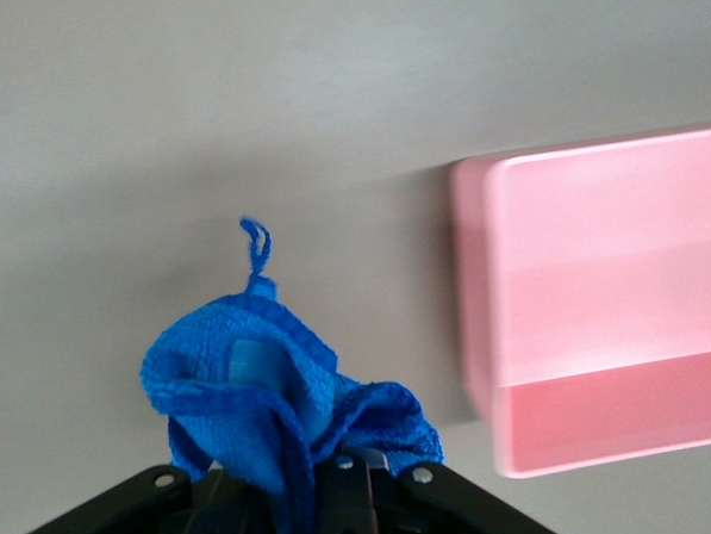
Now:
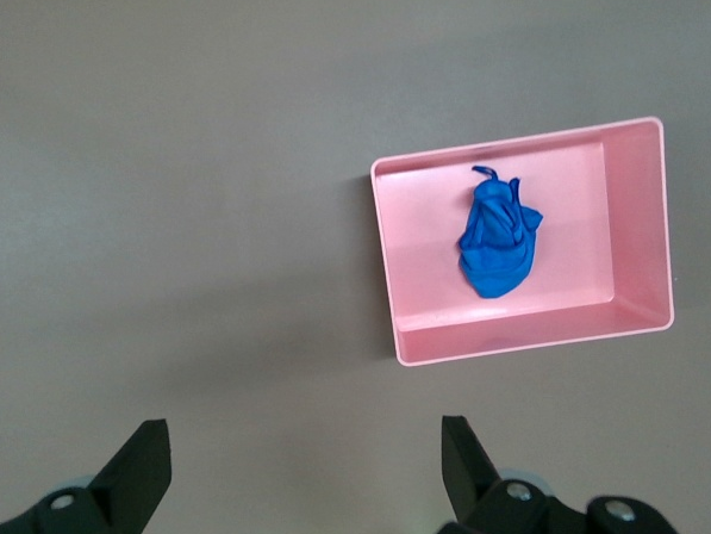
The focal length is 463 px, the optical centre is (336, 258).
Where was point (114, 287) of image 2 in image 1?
[27, 348]
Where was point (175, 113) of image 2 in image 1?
[108, 53]
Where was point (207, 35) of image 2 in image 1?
out of view
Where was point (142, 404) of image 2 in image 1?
hidden
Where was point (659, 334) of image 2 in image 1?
out of view
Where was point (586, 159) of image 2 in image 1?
out of view
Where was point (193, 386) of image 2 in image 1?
hidden
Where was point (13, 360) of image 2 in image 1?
out of view
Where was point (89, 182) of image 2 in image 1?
out of view
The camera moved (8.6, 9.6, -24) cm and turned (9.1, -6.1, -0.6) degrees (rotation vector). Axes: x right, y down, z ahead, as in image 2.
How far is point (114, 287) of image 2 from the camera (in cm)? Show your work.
Match in image 1: (27, 348)
Lens distortion: small
Corrected for the turn = (27, 348) rotated by (-9.1, 6.1, 0.6) degrees = (81, 416)
Shift in y = 416 - 287 = 129 px
Pixels from centre = 416 - 258 = 158 px
Depth = (focal length * move down - pixels from centre * move ahead) / shift = (463 * 9.6 - 158 * (-24)) / 129 = (4444.8 - (-3792)) / 129 = 8236.8 / 129 = 63.9 cm
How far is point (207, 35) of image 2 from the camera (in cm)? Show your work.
Match in image 1: out of view, so can't triangulate
Estimated depth ~ 58.6 cm
